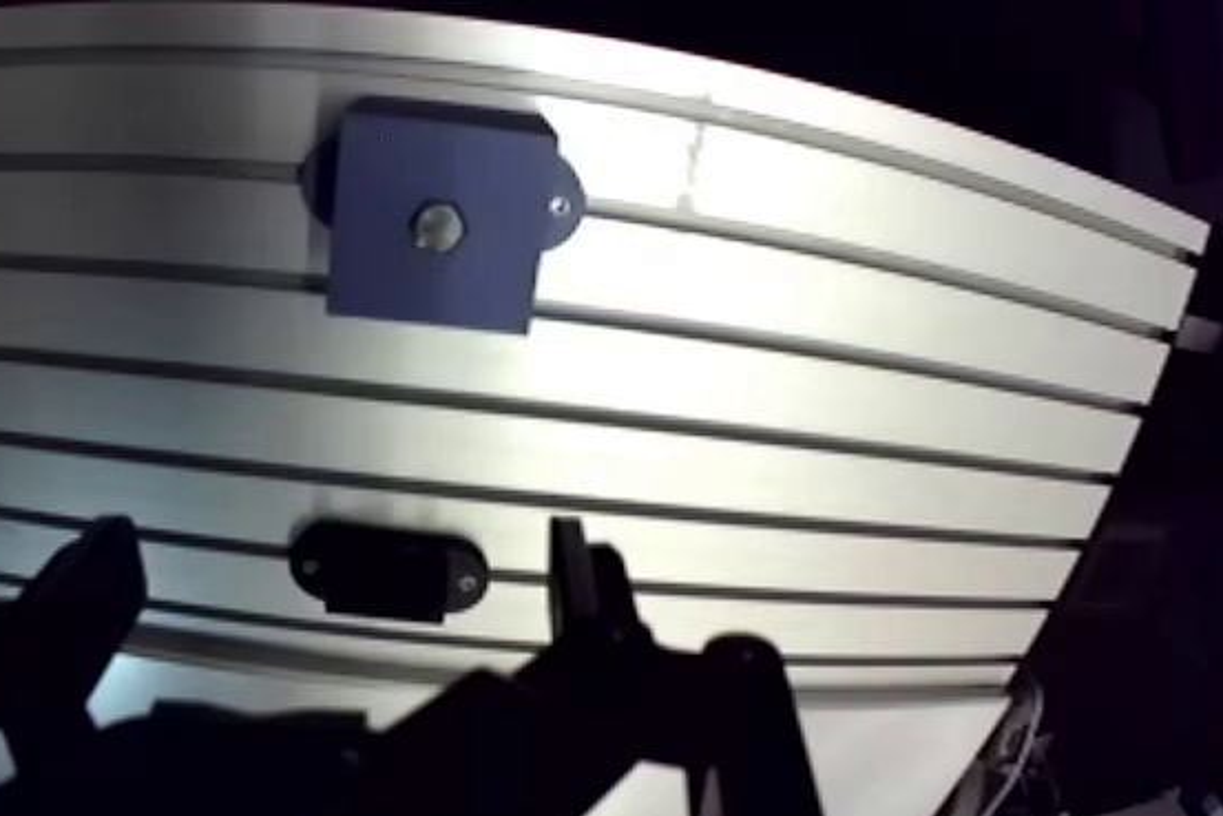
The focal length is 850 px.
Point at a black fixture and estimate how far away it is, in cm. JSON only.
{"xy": [390, 569], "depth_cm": 42.9}
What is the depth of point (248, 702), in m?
0.475
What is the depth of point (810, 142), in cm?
34.5
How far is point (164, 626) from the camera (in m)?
0.467
